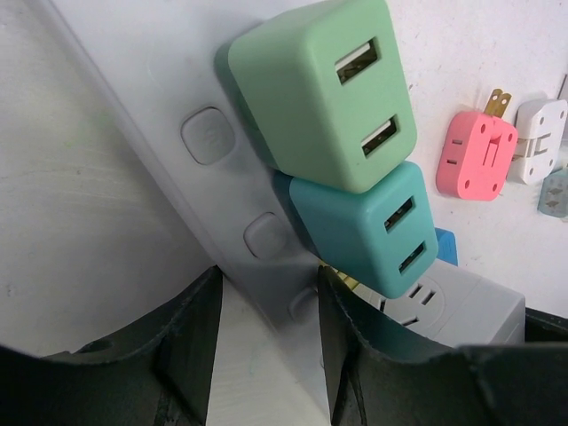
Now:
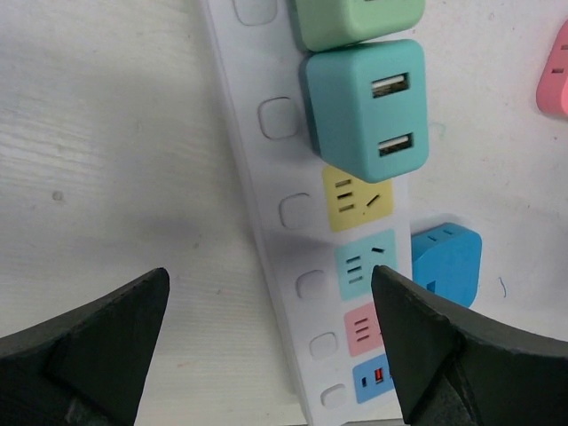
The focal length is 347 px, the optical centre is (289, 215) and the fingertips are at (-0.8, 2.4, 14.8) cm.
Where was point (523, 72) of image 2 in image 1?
[425, 162]
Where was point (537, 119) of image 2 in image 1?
[437, 199]
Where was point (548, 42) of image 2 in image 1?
[442, 135]
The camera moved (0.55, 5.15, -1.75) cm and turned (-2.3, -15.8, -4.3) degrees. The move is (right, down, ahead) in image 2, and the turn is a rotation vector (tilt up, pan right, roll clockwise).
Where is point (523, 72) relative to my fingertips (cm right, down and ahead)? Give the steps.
In image 1: (425, 162)
Lens distortion: small
Corrected for the turn = (425, 162) rotated by (2.3, 15.8, 4.3) degrees = (559, 153)
Parallax in y = 153 - 72 = 81 px
Pixels from centre = 153 - 215 = -62 px
Depth = (focal length × move down - pixels from centre × move ahead) / parallax = (347 × 5.15 - (-62) × (-1.75)) / 81 = (1787.05 - 108.5) / 81 = 1678.55 / 81 = 20.7 cm
Right of the camera ≈ 14.1 cm
Down from the camera ≈ -8.7 cm
From the fingertips = (right, down, depth) - fingertips = (14.1, -8.7, 20.7) - (-0.8, 2.4, 14.8) = (14.9, -11.1, 5.9) cm
If I closed now, would that point be between the fingertips? no
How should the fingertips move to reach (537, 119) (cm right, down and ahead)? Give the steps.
In image 1: (437, 199)
Lens distortion: small
Corrected for the turn = (437, 199) rotated by (2.3, 15.8, 4.3) degrees = (571, 198)
Parallax in y = 198 - 119 = 79 px
Pixels from centre = 198 - 215 = -17 px
Depth = (focal length × move down - pixels from centre × move ahead) / parallax = (347 × 5.15 - (-17) × (-1.75)) / 79 = (1787.05 - 29.75) / 79 = 1757.3 / 79 = 22.2 cm
Right of the camera ≈ 16.0 cm
Down from the camera ≈ -6.3 cm
From the fingertips = (right, down, depth) - fingertips = (16.0, -6.3, 22.2) - (-0.8, 2.4, 14.8) = (16.8, -8.7, 7.4) cm
If I closed now, would that point be between the fingertips? no
